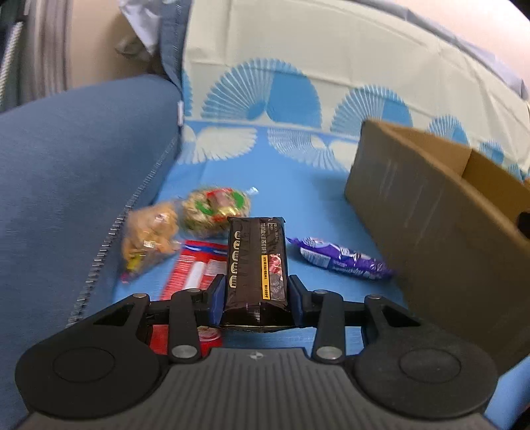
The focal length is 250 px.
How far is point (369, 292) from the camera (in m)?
0.220
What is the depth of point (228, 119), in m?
0.518
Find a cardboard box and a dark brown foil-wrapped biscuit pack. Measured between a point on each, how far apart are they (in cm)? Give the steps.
Cardboard box: at (439, 209), depth ~ 17.2 cm
Dark brown foil-wrapped biscuit pack: at (256, 303), depth ~ 13.4 cm
Difference across the image ~ 16.8 cm
Depth difference = 17.2 - 13.4 = 3.8 cm
Straight-line distance = sqrt(difference across the image**2 + depth difference**2) = sqrt(16.8**2 + 3.8**2) = 17.2 cm
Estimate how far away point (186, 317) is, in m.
0.078
